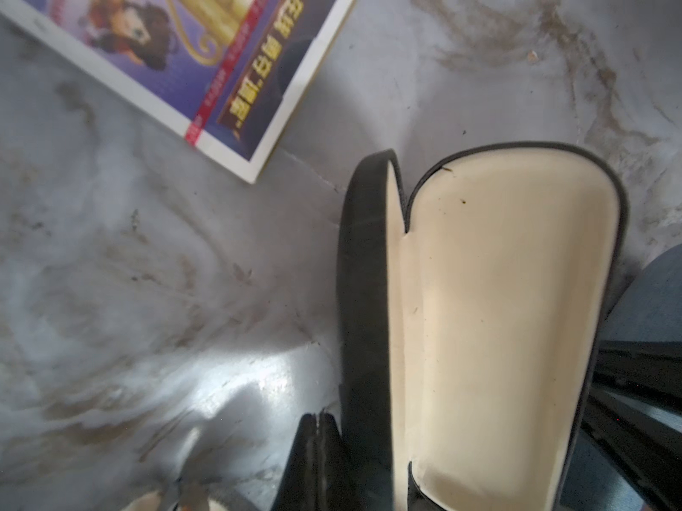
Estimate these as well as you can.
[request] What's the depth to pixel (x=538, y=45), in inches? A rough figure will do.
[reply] 5
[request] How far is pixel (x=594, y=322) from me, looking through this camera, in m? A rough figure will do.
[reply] 0.09
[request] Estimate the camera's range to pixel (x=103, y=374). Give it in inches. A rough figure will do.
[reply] 3
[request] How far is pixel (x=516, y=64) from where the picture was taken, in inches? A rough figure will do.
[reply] 5
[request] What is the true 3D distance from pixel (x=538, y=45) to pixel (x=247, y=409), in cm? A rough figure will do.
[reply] 17
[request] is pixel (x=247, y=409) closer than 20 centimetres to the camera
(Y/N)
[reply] Y
